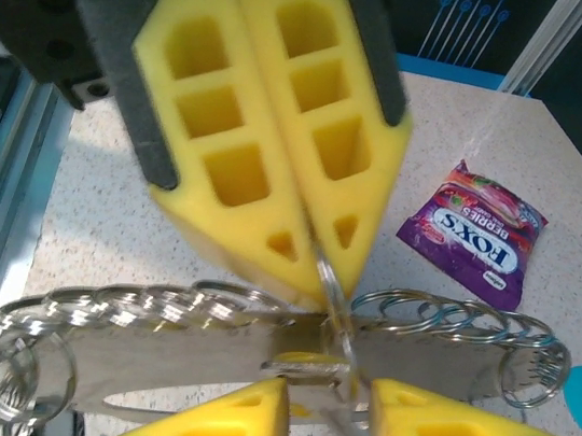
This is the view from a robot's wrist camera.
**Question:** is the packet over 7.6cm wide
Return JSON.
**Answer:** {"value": true}

